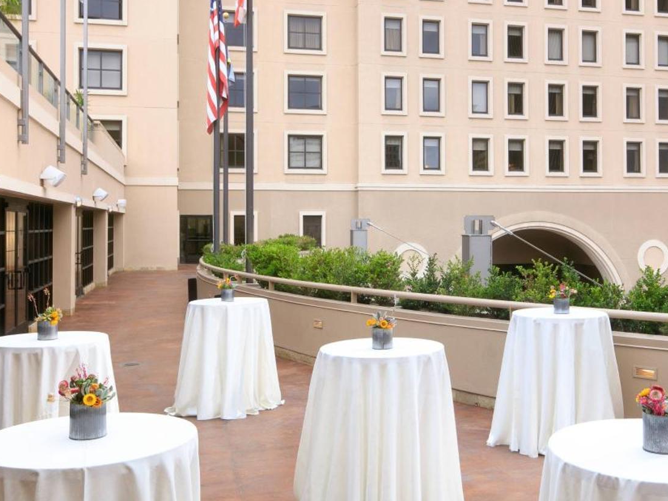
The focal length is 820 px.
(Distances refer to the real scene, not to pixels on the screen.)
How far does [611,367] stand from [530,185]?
1212 inches

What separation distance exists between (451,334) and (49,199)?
341 inches

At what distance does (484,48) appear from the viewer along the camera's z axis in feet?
122

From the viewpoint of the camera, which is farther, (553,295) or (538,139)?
(538,139)

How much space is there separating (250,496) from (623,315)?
3923 mm

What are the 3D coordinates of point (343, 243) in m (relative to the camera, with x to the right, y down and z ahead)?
(0.47, -0.33, 37.18)

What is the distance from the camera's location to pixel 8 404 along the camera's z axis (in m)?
6.94

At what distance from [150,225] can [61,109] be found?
698 inches

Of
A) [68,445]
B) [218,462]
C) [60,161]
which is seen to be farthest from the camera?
[60,161]

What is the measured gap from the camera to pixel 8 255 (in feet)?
45.7

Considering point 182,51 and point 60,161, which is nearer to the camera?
point 60,161

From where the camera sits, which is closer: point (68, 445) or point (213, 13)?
point (68, 445)

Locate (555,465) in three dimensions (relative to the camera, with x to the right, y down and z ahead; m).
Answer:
(1.05, 1.02, 3.83)

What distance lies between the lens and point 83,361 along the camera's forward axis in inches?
282

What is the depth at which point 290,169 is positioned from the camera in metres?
37.0

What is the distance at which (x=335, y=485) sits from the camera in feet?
18.6

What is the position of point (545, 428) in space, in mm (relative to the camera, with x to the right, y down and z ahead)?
(1950, 1640, 7470)

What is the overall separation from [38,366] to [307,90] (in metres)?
31.2

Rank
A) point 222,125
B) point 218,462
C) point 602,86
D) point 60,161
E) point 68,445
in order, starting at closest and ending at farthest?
1. point 68,445
2. point 218,462
3. point 60,161
4. point 222,125
5. point 602,86

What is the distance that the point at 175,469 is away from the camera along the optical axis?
13.4ft

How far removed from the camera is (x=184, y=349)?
387 inches

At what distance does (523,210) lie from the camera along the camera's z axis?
1475 inches

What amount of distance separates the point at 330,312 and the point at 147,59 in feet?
79.8
